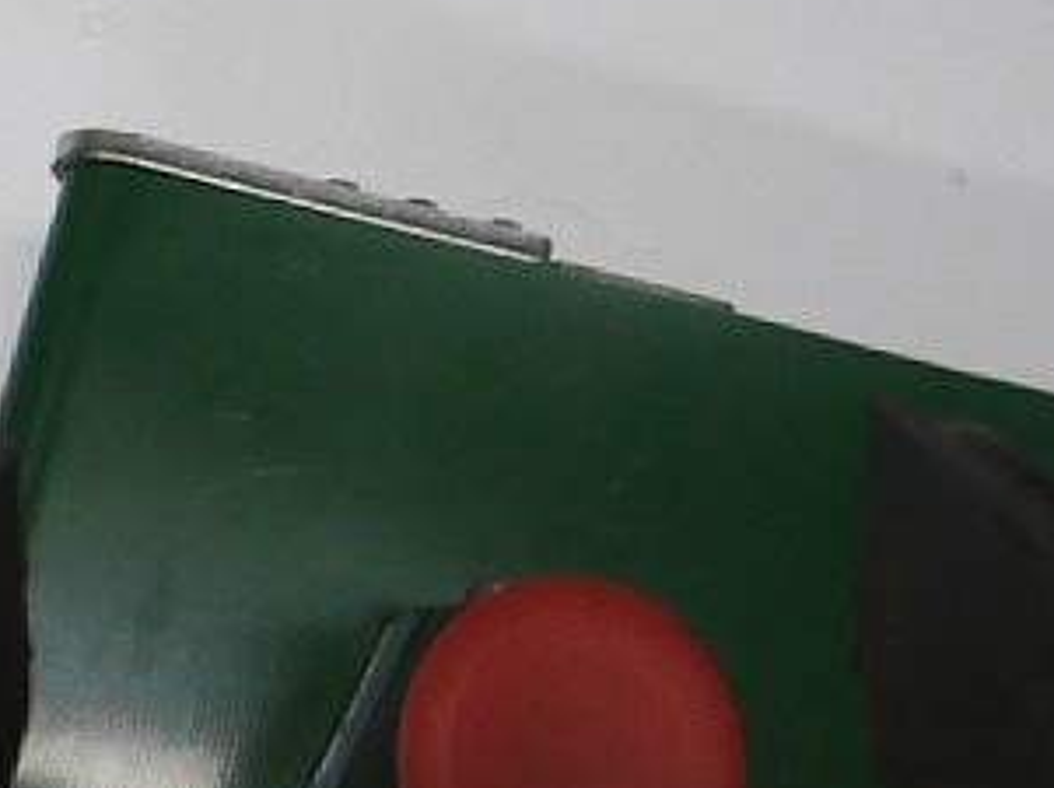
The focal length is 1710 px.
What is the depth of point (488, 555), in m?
0.263
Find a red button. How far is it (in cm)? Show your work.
Position in the image: (572, 758)
Opposite edges: (400, 763), (744, 763)
Apparent size = 744 − 400 = 344 px
Physical size ≈ 3.8 cm
Depth = focal length × physical size ÷ apparent size = 1710 × 3.8 ÷ 344 = 18.9 cm
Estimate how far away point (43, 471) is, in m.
0.253
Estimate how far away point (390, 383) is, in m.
0.268
